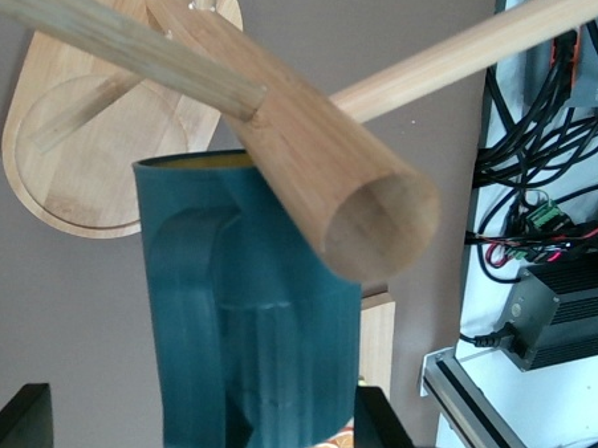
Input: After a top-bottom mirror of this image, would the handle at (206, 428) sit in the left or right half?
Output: Left
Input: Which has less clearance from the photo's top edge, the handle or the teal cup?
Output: The teal cup
